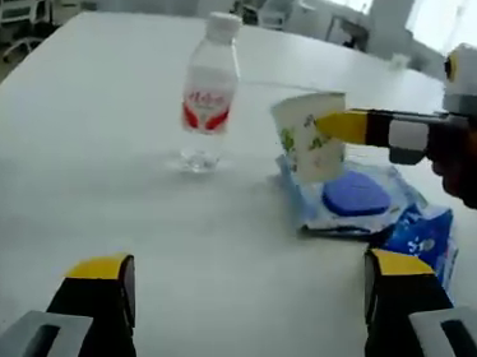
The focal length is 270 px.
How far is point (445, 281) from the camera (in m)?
0.22
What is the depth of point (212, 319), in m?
0.18
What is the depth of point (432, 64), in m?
2.14
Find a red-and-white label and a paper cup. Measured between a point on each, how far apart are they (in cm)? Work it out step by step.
Red-and-white label: pixel (207, 107), depth: about 26.0 cm
Paper cup: pixel (314, 156), depth: about 24.2 cm
Difference across the image: about 11.0 cm
Depth difference = 26.0 - 24.2 = 1.8 cm
Total distance = sqrt(difference across the image^2 + depth difference^2) = sqrt(11.0^2 + 1.8^2) = 11.1 cm
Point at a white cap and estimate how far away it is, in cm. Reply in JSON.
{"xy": [223, 24], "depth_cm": 22.6}
